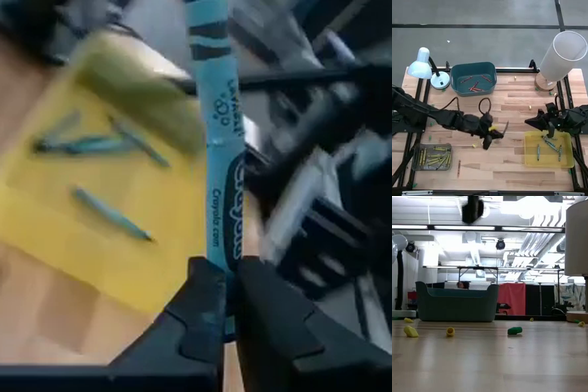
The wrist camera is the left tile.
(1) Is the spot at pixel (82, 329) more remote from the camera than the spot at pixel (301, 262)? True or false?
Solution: false
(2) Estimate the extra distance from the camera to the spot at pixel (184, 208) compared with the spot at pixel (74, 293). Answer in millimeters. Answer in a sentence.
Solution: That's about 138 millimetres.
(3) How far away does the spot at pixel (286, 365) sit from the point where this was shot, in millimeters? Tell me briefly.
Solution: About 60 millimetres.
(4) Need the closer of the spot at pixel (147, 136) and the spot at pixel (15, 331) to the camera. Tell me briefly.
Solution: The spot at pixel (15, 331), it seems.
